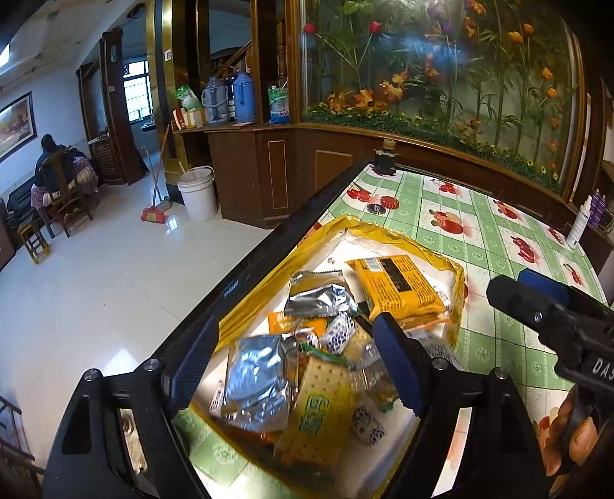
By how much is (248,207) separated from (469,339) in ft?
5.263

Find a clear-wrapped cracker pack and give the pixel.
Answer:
(320, 411)

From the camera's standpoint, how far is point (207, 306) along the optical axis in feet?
0.869

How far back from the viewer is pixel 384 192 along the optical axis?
485mm

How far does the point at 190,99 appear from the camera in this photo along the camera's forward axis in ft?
4.601

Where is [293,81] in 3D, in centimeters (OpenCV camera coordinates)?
(-1.2, -100.0, 113.4)

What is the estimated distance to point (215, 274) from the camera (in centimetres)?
138.1

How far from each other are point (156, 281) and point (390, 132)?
165.7 cm

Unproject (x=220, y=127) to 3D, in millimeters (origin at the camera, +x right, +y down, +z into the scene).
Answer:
(-496, -818, 1353)

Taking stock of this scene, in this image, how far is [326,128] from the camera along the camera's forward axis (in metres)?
1.207

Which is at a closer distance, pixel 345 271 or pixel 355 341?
pixel 355 341

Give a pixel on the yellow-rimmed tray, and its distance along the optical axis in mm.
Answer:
(388, 235), 302 mm

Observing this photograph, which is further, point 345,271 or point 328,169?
point 328,169

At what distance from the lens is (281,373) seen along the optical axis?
0.148 m

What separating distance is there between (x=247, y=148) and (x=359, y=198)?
1.134 m

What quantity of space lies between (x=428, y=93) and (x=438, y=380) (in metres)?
1.384

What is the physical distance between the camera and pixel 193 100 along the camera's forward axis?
4.637 feet

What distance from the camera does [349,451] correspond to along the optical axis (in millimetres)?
137

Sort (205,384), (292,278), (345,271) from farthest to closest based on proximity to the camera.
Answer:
(345,271) > (292,278) > (205,384)
